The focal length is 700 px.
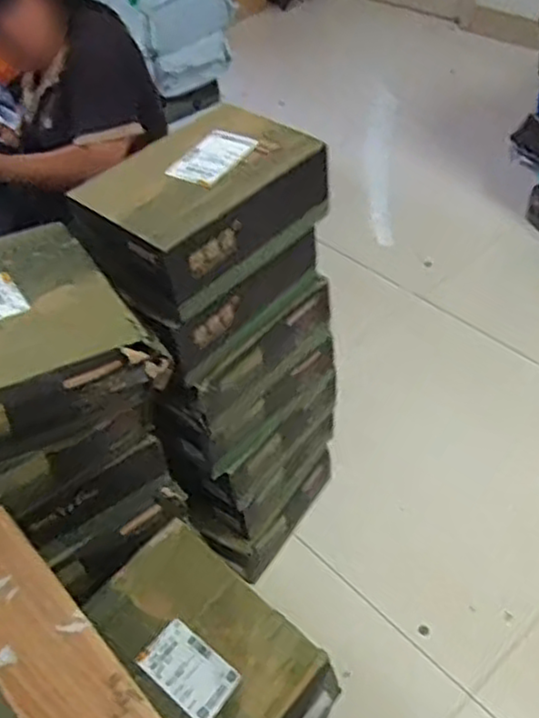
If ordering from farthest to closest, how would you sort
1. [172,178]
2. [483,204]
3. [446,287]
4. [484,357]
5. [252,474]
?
1. [483,204]
2. [446,287]
3. [484,357]
4. [252,474]
5. [172,178]

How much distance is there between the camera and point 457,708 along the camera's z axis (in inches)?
49.69

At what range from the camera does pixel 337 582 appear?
1449 millimetres

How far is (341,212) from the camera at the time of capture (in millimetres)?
2219

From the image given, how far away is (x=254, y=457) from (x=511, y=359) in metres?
0.90

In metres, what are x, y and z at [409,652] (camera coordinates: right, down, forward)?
(0.274, 0.574, 1.340)

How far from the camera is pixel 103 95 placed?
1727 millimetres

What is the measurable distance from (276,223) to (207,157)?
0.440 feet

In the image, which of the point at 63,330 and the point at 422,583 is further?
the point at 422,583

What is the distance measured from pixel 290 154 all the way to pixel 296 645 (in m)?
0.66

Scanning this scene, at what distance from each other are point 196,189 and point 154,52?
149.0 cm

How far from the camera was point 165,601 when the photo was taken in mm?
947

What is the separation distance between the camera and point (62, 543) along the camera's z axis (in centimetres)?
101.9

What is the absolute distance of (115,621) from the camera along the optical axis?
93.7cm

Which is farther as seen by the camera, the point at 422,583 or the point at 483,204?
the point at 483,204

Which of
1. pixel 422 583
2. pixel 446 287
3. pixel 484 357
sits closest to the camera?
pixel 422 583

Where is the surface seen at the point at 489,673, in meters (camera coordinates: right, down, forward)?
(0.420, 0.599, 1.301)

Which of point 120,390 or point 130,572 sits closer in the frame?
point 120,390

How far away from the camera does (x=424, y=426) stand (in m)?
1.69

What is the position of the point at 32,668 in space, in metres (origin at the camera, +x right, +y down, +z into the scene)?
(-0.230, 0.301, 0.670)

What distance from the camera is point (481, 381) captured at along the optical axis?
5.862 ft

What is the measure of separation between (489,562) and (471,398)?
0.45 metres

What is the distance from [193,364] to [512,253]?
1.45 m
